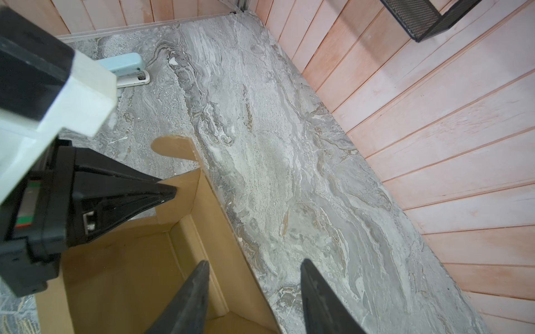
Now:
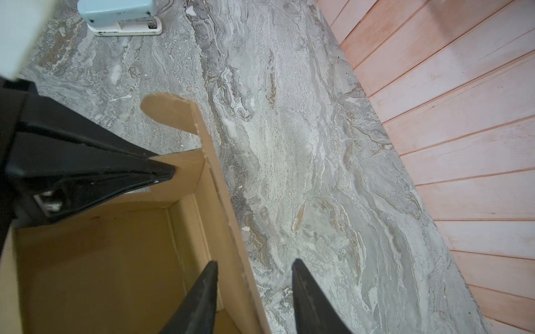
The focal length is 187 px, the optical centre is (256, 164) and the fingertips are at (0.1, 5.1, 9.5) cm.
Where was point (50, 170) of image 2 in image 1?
[97, 193]
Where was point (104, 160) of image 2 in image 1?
[128, 185]
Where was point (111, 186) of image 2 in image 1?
[129, 207]
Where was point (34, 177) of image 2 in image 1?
[87, 199]
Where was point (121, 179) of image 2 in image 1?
[136, 202]
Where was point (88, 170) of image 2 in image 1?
[119, 193]
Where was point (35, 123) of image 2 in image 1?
[84, 165]
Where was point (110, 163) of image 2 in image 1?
[132, 187]
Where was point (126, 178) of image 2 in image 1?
[140, 201]
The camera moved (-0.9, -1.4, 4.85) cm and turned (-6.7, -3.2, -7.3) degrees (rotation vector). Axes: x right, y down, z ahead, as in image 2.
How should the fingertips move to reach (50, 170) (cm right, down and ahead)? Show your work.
In image 1: (97, 193)
Lens distortion: small
Without the rotation = (97, 193) rotated by (6.7, 3.2, 7.3) degrees = (114, 151)
Parallax in x = 114 - 50 = 64 px
Pixels from centre = 114 - 256 = -142 px
Depth = (focal length * move right - pixels from centre * move ahead) / parallax = (187 * (-0.9) - (-142) * 4.85) / 64 = (-168.3 - (-688.7)) / 64 = 520.4 / 64 = 8.1 cm
Right of the camera = (x - centre x) * depth / focal length = (50 - 256) * 8.1 / 187 = -8.9 cm
Down from the camera = (y - centre y) * depth / focal length = (170 - 164) * 8.1 / 187 = 0.3 cm
Offset = (right, down, depth) - fingertips = (-8.9, 0.3, 8.1) - (0.1, 5.1, 9.5) = (-9.0, -4.8, -1.4) cm
Is that point where the fingertips would close? no
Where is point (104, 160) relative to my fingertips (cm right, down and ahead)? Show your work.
In image 1: (128, 185)
Lens distortion: small
Without the rotation = (128, 185) rotated by (6.7, 3.2, 7.3) degrees = (143, 148)
Parallax in x = 143 - 104 = 39 px
Pixels from centre = 143 - 256 = -113 px
Depth = (focal length * move right - pixels from centre * move ahead) / parallax = (187 * (-0.9) - (-113) * 4.85) / 39 = (-168.3 - (-548.05)) / 39 = 379.75 / 39 = 9.7 cm
Right of the camera = (x - centre x) * depth / focal length = (104 - 256) * 9.7 / 187 = -7.9 cm
Down from the camera = (y - centre y) * depth / focal length = (160 - 164) * 9.7 / 187 = -0.2 cm
Offset = (right, down, depth) - fingertips = (-7.9, -0.2, 9.7) - (0.1, 5.1, 9.5) = (-8.0, -5.3, 0.2) cm
Is that point where the fingertips would close? no
